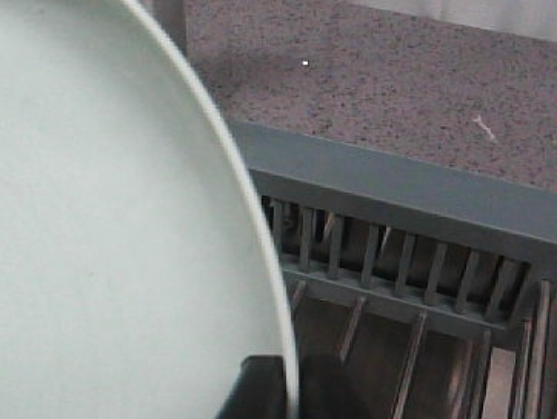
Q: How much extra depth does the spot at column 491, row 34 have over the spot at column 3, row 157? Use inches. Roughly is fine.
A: approximately 13 inches
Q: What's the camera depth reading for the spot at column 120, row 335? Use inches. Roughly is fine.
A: approximately 6 inches
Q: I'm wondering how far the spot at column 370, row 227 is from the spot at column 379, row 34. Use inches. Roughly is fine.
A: approximately 6 inches
